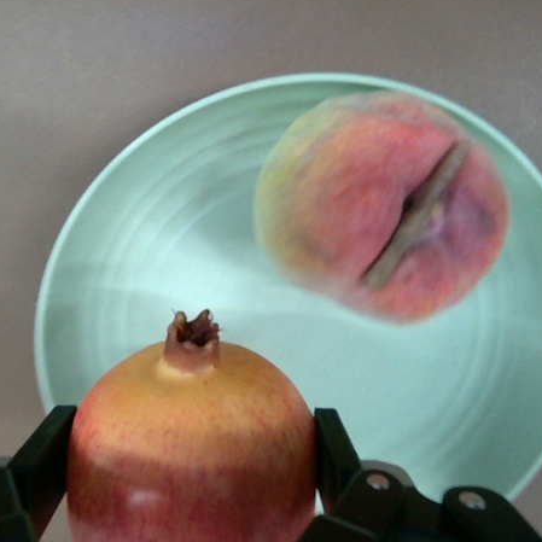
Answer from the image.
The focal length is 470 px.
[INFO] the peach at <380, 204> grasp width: 3.3 inches
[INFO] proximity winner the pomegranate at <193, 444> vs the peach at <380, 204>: The pomegranate
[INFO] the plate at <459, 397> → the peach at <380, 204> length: 5.1 inches
